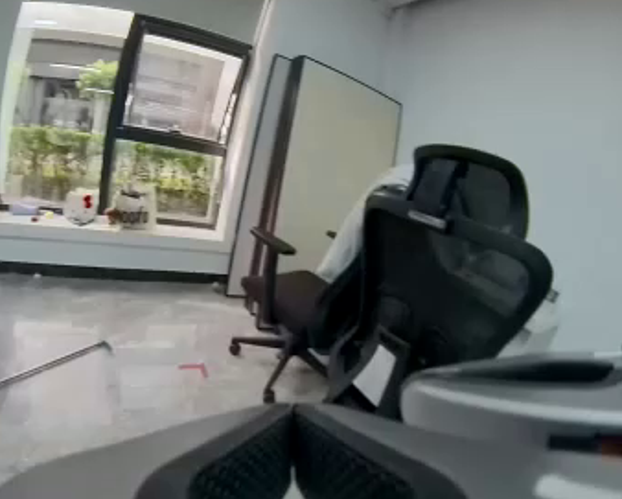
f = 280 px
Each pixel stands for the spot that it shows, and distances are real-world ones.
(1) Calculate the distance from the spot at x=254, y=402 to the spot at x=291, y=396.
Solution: Around 15.9cm.
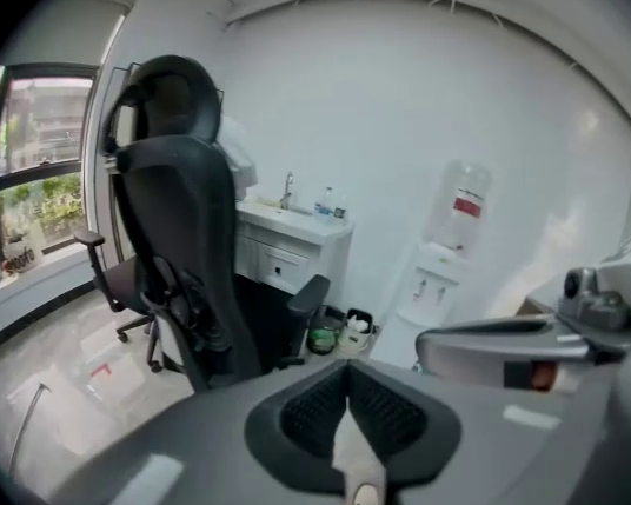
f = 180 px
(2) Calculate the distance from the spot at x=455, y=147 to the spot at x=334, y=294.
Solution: Around 122.8cm.
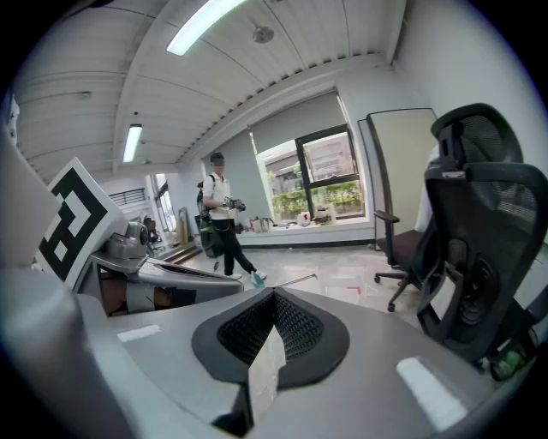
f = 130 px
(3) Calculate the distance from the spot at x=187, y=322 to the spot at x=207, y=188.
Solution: Around 133.6cm.
